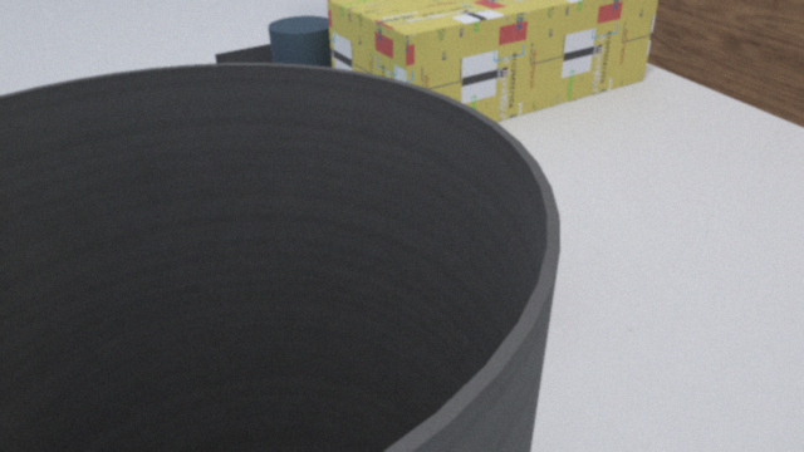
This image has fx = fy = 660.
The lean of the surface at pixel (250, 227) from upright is 1°.
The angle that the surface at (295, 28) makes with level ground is 1°.
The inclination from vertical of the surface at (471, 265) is 1°.
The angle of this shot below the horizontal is 32°.
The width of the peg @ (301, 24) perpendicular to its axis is 5 centimetres.
